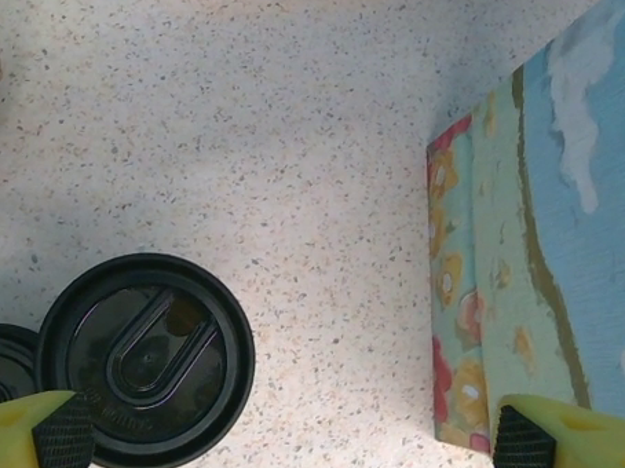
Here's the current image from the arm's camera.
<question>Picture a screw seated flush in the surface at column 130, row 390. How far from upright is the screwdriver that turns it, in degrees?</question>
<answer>7</answer>
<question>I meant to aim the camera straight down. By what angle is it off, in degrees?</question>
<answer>21</answer>
